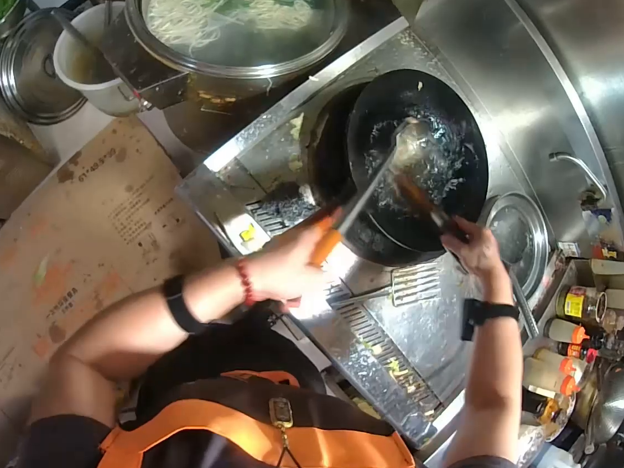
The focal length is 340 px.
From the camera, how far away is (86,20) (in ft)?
2.742

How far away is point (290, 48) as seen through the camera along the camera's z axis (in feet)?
2.489

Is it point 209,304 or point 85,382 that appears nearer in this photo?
point 85,382

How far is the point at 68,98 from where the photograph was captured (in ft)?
3.607

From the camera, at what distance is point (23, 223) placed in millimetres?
1118

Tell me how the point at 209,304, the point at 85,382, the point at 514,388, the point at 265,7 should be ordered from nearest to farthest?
the point at 85,382, the point at 209,304, the point at 514,388, the point at 265,7

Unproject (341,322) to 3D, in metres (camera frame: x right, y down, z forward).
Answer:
(0.064, 0.183, 0.691)

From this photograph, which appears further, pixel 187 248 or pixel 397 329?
pixel 187 248

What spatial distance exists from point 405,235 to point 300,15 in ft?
2.087

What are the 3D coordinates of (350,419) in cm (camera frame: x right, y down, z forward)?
(4.3, 17.7, 29.4)

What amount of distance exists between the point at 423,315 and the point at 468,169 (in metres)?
0.358

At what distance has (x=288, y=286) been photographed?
13.89 inches

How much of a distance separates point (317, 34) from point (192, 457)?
94.6 centimetres

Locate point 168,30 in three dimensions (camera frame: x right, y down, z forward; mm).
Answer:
(-340, -519, 691)

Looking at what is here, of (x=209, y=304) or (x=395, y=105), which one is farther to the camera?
(x=395, y=105)

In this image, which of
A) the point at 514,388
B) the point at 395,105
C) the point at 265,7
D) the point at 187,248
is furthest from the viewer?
the point at 187,248

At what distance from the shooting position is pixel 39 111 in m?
0.968

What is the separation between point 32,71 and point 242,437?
4.667 feet

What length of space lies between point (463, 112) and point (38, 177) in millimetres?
1527

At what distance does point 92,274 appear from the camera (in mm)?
1220

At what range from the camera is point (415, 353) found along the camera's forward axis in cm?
78.6

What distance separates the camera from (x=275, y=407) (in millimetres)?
283

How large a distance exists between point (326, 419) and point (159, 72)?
2.245 feet
